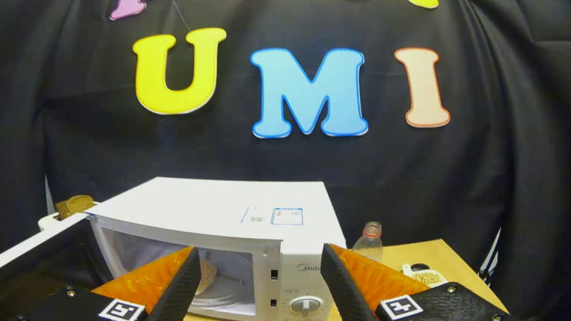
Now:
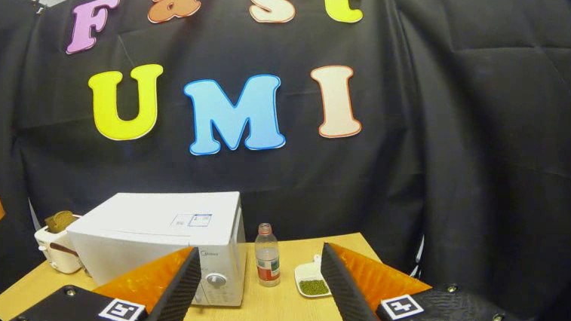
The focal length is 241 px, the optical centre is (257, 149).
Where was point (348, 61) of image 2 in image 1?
[431, 45]
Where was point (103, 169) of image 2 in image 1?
[139, 150]
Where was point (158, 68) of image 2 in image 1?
[221, 33]
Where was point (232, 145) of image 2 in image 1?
[306, 128]
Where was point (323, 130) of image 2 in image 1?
[410, 118]
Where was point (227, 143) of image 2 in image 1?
[300, 125]
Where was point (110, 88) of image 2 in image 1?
[160, 53]
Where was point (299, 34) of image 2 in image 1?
[378, 13]
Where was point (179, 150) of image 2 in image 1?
[238, 131]
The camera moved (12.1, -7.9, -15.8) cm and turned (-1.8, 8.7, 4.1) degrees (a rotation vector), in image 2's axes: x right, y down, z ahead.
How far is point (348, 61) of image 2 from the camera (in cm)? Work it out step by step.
Match in image 1: (431, 45)
Lens distortion: too large to triangulate
Estimated depth ≈ 81.2 cm
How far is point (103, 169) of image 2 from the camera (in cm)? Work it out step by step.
Match in image 1: (139, 150)
Lens distortion: too large to triangulate
Estimated depth ≈ 79.9 cm
